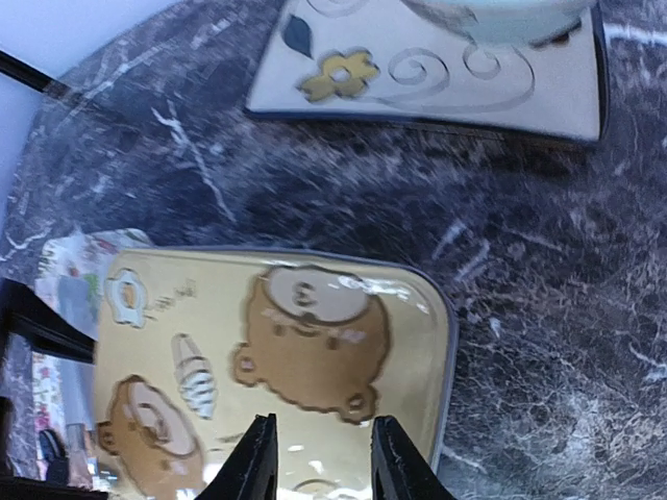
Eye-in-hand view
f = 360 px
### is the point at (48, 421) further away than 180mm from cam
Yes.

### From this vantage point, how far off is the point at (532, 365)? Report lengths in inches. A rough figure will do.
From the viewpoint of this photo, the point at (532, 365) is 5in away.

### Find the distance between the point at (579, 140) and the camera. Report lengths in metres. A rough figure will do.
Seen from the camera, the point at (579, 140) lies at a depth of 0.13m.

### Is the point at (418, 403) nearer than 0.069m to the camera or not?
No.

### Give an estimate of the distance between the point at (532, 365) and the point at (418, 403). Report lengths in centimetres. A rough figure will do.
The point at (532, 365) and the point at (418, 403) sit about 7cm from each other.

